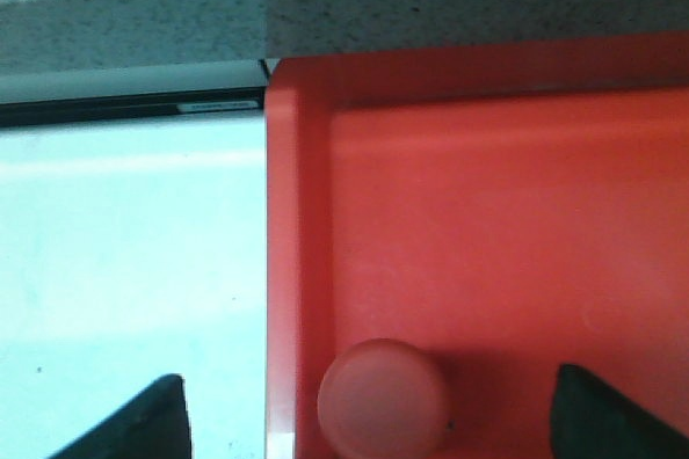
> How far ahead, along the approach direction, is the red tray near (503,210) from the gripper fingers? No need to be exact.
15 cm or so.
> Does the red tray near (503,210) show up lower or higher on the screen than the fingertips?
In the picture, the red tray near (503,210) appears higher than the fingertips.
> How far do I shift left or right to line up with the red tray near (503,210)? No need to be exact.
Just about 6 cm to the right.
